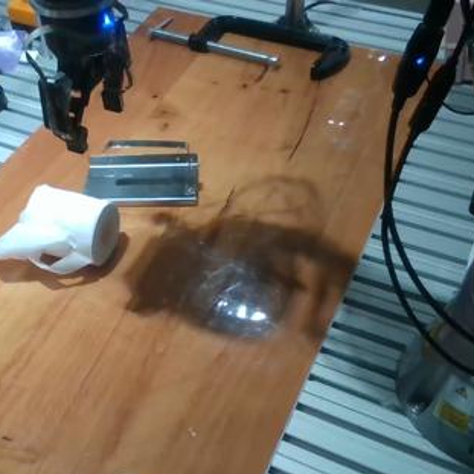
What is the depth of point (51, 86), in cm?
72.7
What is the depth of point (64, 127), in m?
0.755
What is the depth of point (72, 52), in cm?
72.4
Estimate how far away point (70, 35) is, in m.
0.711
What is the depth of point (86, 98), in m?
0.767
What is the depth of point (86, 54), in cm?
72.7
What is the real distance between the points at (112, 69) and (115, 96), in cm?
5.6
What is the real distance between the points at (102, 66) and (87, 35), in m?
0.066
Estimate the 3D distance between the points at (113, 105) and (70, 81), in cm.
12.1
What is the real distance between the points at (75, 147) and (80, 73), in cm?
8.4
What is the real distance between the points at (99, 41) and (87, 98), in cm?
6.7
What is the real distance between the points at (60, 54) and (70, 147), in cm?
11.0
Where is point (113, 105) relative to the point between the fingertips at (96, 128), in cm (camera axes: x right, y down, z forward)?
1.8, -3.2, 2.1
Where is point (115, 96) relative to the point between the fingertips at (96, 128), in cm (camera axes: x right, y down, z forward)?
2.1, -4.1, 0.9
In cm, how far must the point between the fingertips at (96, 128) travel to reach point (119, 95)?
4.9
